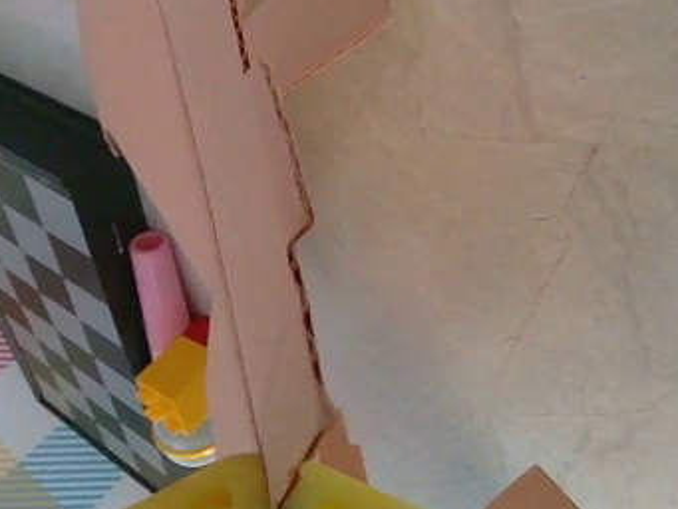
Q: As seen in the photo, which lies farther from the camera: the spot at pixel column 631, row 307 or the spot at pixel column 100, row 201? Answer in a sentence.
A: I think the spot at pixel column 100, row 201.
Q: What's the depth to the spot at pixel column 490, row 261? Answer in a sentence.
A: The camera is 28.8 centimetres from the spot at pixel column 490, row 261.
Q: Checking: how far is the spot at pixel column 295, row 500 from my camera right now? Answer in a sentence.
A: I'd estimate 8.1 centimetres.
Q: How far into the scene is the spot at pixel column 106, row 189, counting from the camera? Answer in a sentence.
A: The camera is 39.3 centimetres from the spot at pixel column 106, row 189.
Q: The spot at pixel column 509, row 16 — depth? Answer in a sentence.
A: I'd estimate 21.9 centimetres.
Q: What distance is the spot at pixel column 344, row 154 from the camera at? Tell me briefly.
A: Somewhere near 29.8 centimetres.
Q: Can you estimate how far the spot at pixel column 490, row 261 is from the spot at pixel column 295, row 500? Tell me briefly.
A: approx 21.7 centimetres
